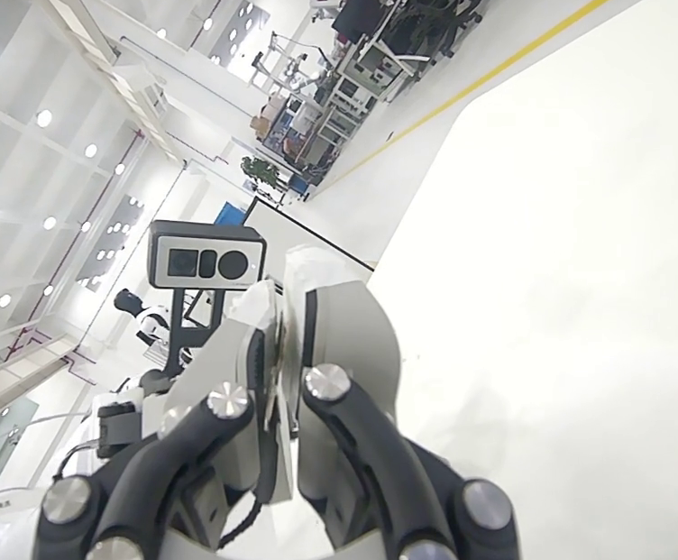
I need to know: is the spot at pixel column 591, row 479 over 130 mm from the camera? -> Yes
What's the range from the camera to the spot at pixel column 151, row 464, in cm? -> 7.5 cm
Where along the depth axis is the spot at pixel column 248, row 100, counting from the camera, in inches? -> 241.4 in
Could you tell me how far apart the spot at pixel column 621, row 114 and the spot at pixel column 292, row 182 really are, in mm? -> 6460 mm
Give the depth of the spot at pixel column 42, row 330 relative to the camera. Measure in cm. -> 625.3 cm
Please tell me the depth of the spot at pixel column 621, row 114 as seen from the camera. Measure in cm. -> 35.5 cm
